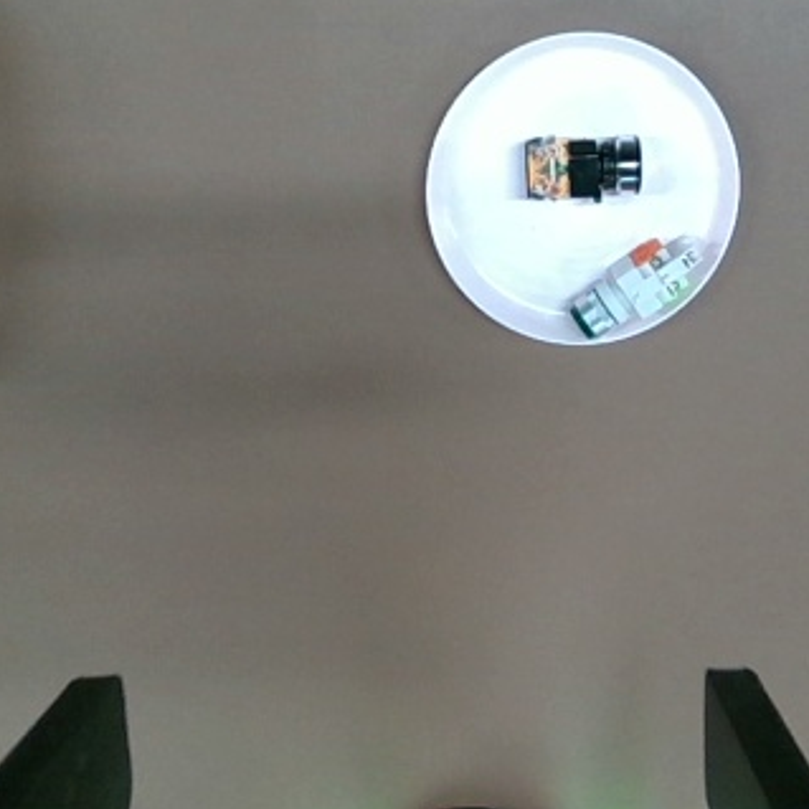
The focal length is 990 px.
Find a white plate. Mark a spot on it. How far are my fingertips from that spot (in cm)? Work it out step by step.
Where the fingertips would meet: pixel (415, 691), depth ≈ 16.4 cm
White plate: pixel (521, 254), depth ≈ 60.4 cm
Forward = object depth − fingertip depth = 60.4 − 16.4 = 44.0 cm
Right of the fingertips ≈ 3.6 cm
Down from the fingertips ≈ -10.8 cm
Straight-line distance = √(forward² + right² + down²) = √(44.0² + 3.6² + (-10.8)²) = 45.4 cm
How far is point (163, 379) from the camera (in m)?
0.636
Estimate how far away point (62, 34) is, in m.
0.578
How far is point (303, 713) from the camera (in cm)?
70.3
